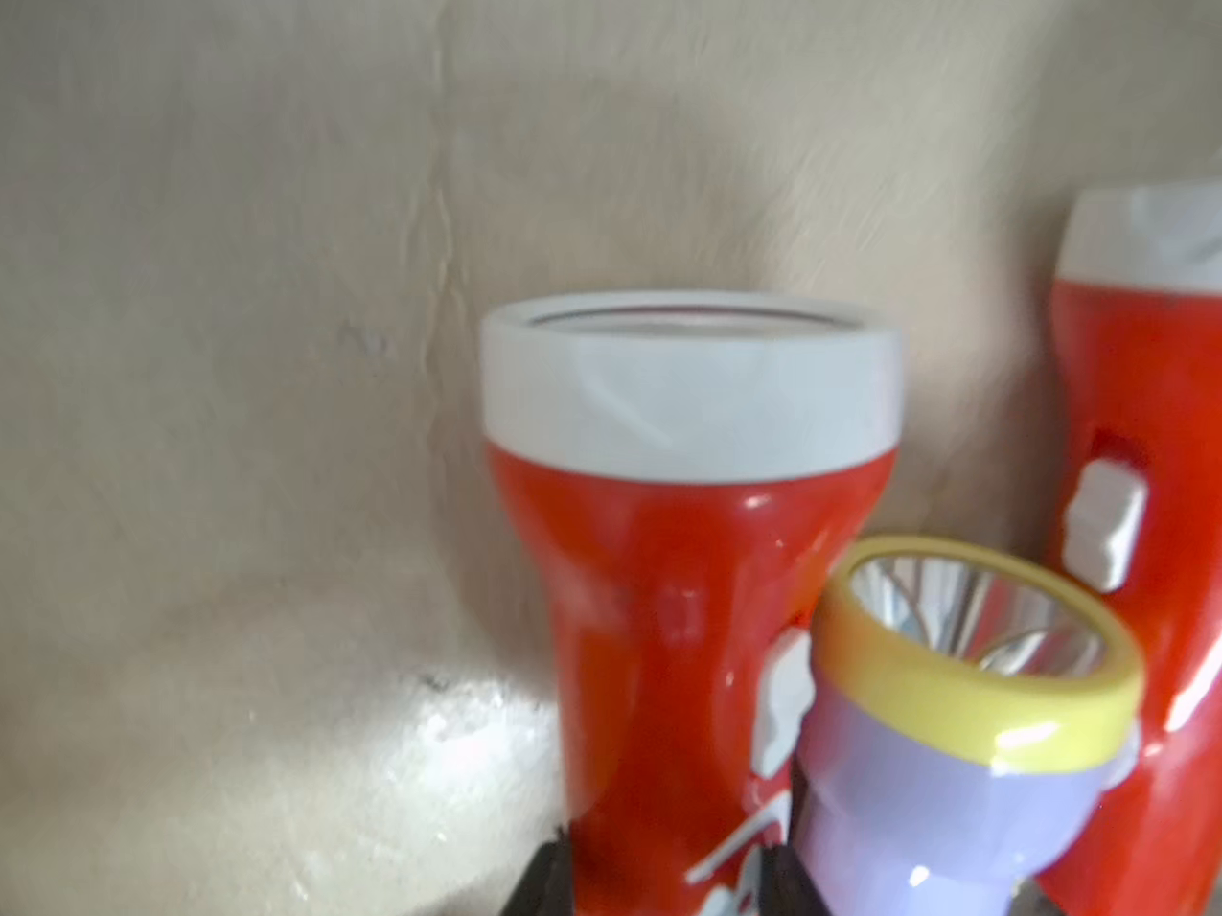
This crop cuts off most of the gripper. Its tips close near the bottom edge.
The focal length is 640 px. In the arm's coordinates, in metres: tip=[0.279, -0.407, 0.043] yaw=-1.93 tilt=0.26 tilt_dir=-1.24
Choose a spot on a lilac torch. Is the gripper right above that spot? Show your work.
Lilac torch: at (927, 786)
Going straight down, the gripper lands at: (676, 883)
Offset right in the image ≈ 0.031 m
Offset up in the image ≈ 0.020 m
Image right, in the arm's axes = (cos(yaw), sin(yaw)) = (cos(-1.93), sin(-1.93)) = (-0.352, -0.936)
Image up, in the arm's axes = (-sin(yaw), cos(yaw)) = (0.936, -0.352)
Move = offset right * image right + offset up * image up = 0.031 * (-0.352, -0.936) + 0.020 * (0.936, -0.352) = (0.008, -0.036) m
New position = tip + move = (0.279, -0.407) + (0.008, -0.036) = (0.287, -0.443) m
Length of the move = sqrt(0.008^2 + (-0.036)^2) = 0.037 m
Lined up (within 0.02 m)? 0.037 >= 0.02, so no
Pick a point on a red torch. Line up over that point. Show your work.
Red torch: at (658, 657)
Going straight down, the gripper lands at: (676, 883)
Offset right in the image ≈ -0.003 m
Offset up in the image ≈ 0.040 m
Image right, in the arm's axes = (cos(yaw), sin(yaw)) = (cos(-1.93), sin(-1.93)) = (-0.352, -0.936)
Image up, in the arm's axes = (-sin(yaw), cos(yaw)) = (0.936, -0.352)
Move = offset right * image right + offset up * image up = -0.003 * (-0.352, -0.936) + 0.040 * (0.936, -0.352) = (0.038, -0.011) m
New position = tip + move = (0.279, -0.407) + (0.038, -0.011) = (0.317, -0.418) m
Length of the move = sqrt(0.038^2 + (-0.011)^2) = 0.040 m
Lined up before the move (within 0.02 m)? 0.040 >= 0.02, so no
